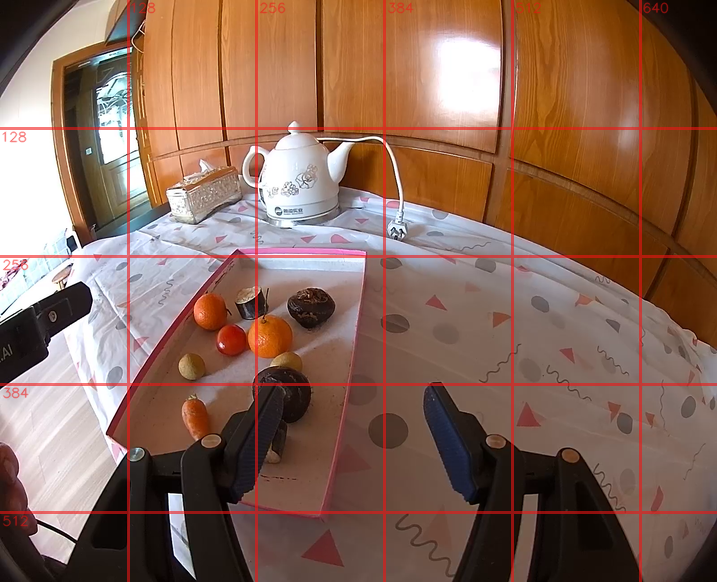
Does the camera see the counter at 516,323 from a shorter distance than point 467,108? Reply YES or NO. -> YES
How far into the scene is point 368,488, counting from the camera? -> 16 centimetres
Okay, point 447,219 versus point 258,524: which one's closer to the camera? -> Point 258,524
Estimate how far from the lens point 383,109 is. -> 42 centimetres
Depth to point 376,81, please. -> 39 centimetres
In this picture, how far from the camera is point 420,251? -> 37 centimetres
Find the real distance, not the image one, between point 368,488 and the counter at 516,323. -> 25 centimetres
